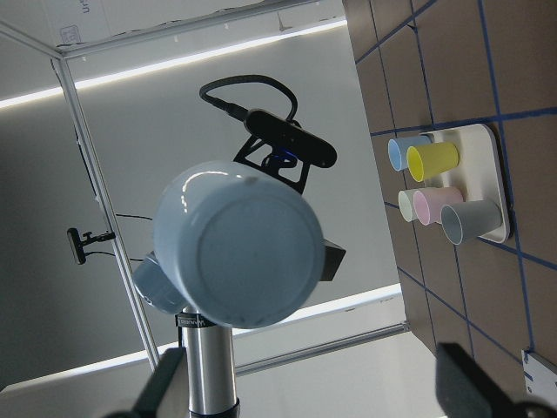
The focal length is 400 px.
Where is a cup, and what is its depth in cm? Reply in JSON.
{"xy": [468, 219], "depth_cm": 71.9}
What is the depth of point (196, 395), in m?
0.569
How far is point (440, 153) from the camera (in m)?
0.821
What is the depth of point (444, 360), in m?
0.138
